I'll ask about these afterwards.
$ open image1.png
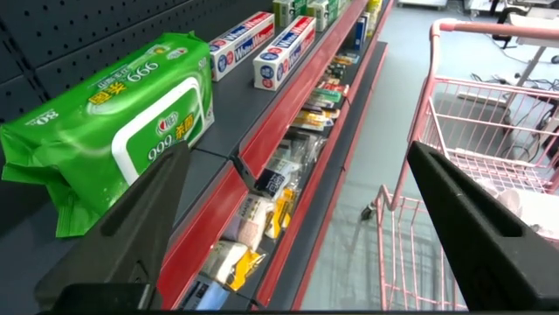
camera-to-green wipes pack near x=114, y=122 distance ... 0.221 m
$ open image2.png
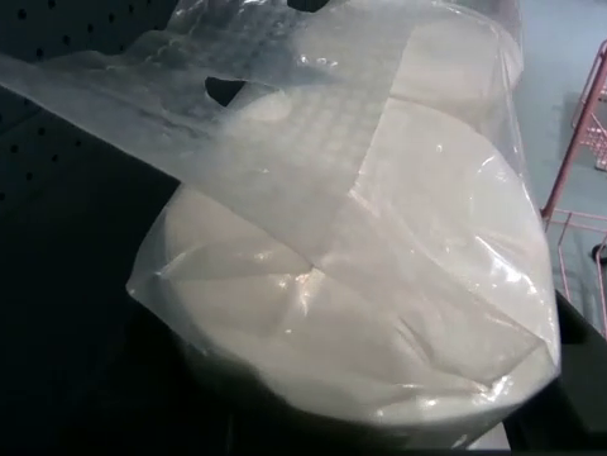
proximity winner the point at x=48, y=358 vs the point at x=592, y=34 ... The point at x=48, y=358
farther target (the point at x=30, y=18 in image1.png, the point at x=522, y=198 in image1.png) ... The point at x=522, y=198 in image1.png
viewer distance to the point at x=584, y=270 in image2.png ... 1.429 m
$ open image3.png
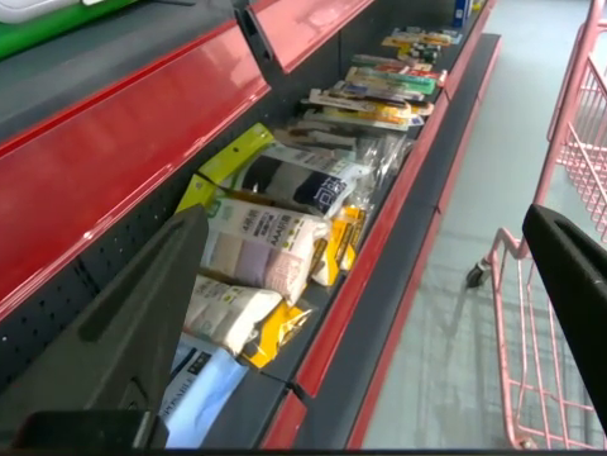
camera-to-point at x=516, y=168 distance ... 1.581 m
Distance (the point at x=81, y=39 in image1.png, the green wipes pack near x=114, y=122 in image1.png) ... 0.331 m
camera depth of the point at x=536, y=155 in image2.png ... 1.888 m
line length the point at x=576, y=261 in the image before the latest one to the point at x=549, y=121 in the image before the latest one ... 0.941 m
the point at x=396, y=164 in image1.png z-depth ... 1.597 m
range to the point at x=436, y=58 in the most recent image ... 1.183 m
